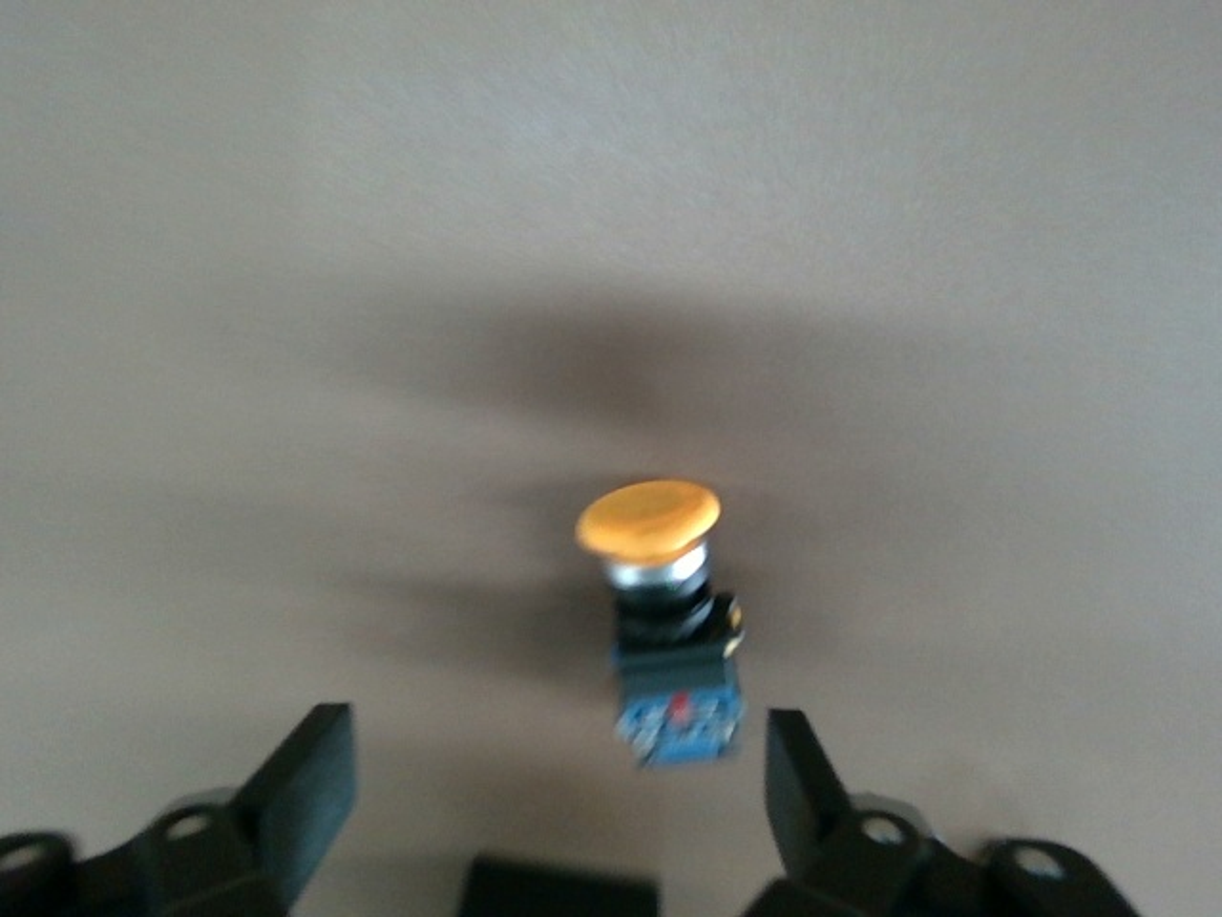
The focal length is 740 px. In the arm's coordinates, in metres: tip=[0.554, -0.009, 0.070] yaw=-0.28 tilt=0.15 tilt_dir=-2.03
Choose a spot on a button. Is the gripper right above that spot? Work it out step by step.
Button: pixel (659, 612)
Going straight down, the gripper lands at: (585, 591)
Error right in the picture ≈ 0.022 m
Error up in the picture ≈ 0.005 m (as if seen from straight overhead; perspective puts the point's pixel below the landing spot)
Picture right, in the arm's axes = (cos(yaw), sin(yaw)) = (cos(-0.28), sin(-0.28)) = (0.961, -0.276)
Picture up, in the arm's axes = (-sin(yaw), cos(yaw)) = (0.276, 0.961)
Move = error right × picture right + error up × picture up = 0.022 × (0.961, -0.276) + 0.005 × (0.276, 0.961) = (0.023, -0.001) m
New position = tip + move = (0.554, -0.009) + (0.023, -0.001) = (0.577, -0.010) m
Distance to move = √(0.023² + (-0.001)²) = 0.023 m
Lined up (within 0.02 m)? 0.023 ≥ 0.02, so no
